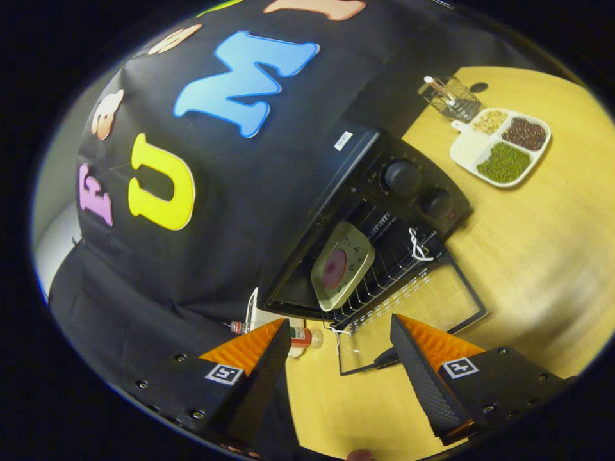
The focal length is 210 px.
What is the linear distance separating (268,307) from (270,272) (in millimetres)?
68

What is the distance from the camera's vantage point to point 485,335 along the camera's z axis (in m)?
0.128

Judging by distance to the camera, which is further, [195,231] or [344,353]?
[195,231]

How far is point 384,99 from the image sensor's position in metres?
0.358

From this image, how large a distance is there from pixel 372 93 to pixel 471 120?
0.234 metres

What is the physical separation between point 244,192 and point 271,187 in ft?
0.253

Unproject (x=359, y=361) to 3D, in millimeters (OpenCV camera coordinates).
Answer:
(72, 228, 247)

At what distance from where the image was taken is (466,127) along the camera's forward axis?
230mm

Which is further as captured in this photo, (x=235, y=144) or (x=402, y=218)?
(x=235, y=144)

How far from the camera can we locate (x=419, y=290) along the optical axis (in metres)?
0.214

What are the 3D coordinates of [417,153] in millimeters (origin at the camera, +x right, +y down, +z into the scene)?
(103, -86, 164)

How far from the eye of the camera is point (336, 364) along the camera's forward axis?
0.339 meters

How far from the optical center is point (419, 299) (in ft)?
0.683

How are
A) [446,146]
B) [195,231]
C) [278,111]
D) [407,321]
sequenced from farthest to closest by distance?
[195,231] → [278,111] → [446,146] → [407,321]

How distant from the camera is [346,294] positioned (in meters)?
0.281

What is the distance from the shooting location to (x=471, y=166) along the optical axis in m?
0.212

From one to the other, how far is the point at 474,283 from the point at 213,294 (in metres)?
0.866
